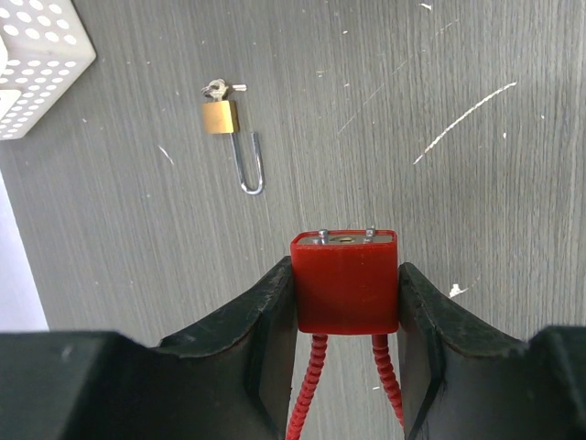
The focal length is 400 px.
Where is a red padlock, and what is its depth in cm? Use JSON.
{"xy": [343, 260], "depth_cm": 12.2}
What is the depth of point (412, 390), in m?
0.093
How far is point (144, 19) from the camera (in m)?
0.345
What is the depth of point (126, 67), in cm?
37.1
